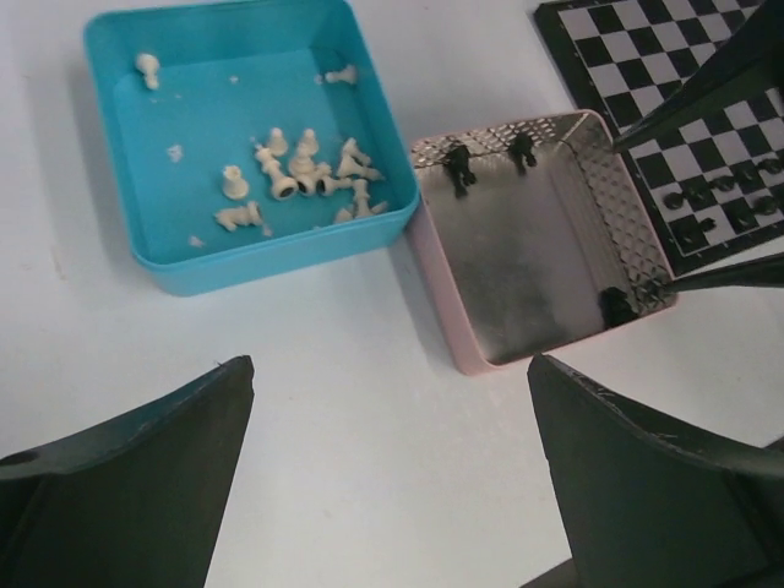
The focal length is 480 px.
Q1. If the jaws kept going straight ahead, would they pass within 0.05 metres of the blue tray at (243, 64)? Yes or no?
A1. No

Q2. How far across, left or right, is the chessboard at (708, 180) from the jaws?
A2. 0.281 metres to the right

